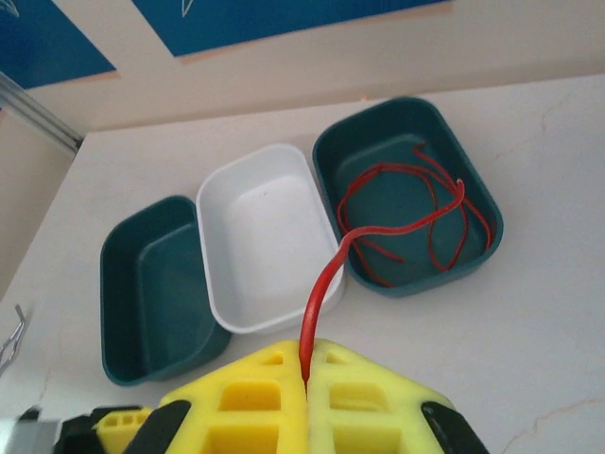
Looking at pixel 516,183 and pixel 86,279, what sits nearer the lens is pixel 516,183.
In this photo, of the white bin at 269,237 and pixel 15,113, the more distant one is pixel 15,113.
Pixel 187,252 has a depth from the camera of 56.4 cm.
